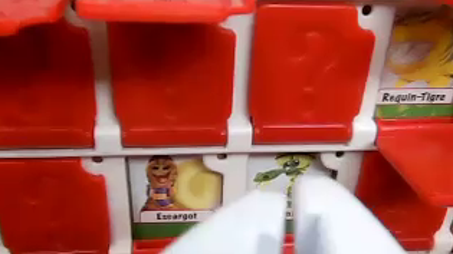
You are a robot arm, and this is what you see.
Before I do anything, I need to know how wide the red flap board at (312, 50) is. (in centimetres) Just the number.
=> 2.8
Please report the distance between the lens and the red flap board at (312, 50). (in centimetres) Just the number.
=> 11.3
